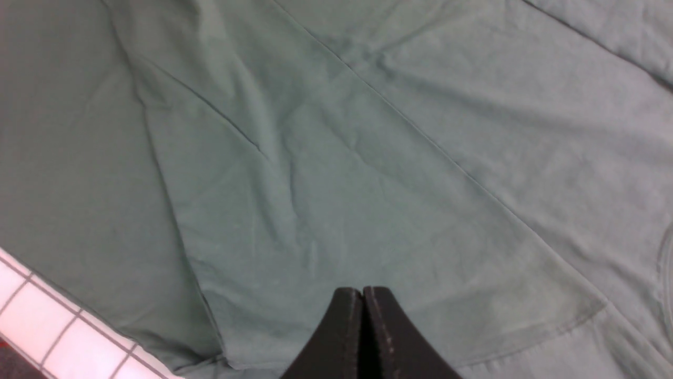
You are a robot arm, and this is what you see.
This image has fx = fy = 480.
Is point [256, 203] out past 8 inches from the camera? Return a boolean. True
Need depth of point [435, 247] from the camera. 13.1 inches
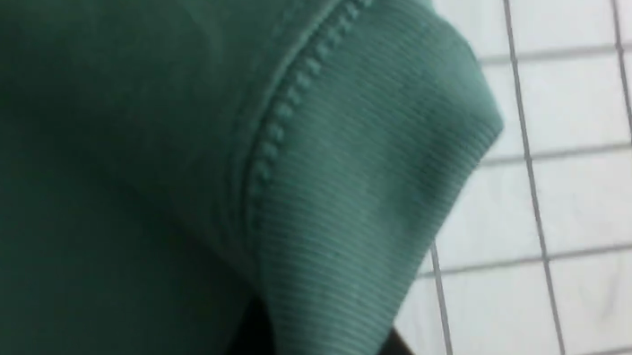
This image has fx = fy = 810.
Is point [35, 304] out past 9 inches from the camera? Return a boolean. False
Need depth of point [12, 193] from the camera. 6.7 inches
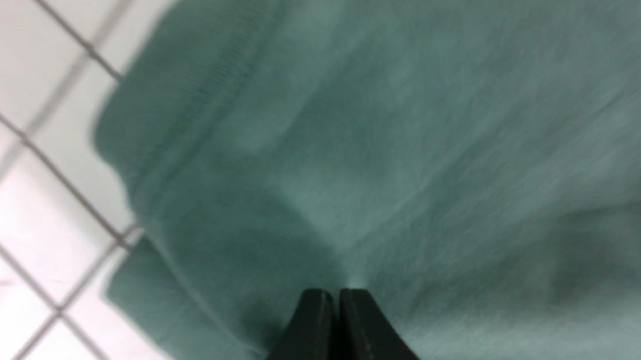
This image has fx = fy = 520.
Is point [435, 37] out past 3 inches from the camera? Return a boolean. True
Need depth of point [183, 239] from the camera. 6.9 inches
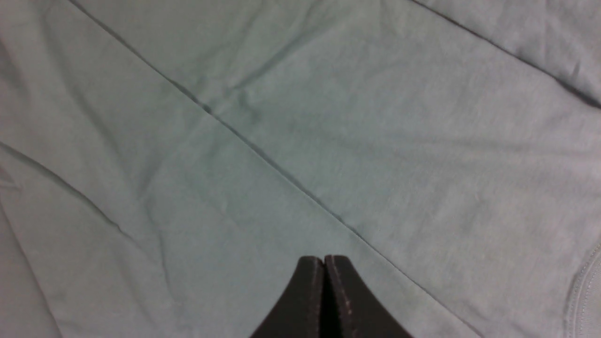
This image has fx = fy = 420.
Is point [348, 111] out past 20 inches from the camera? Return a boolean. False
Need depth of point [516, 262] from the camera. 10.4 inches
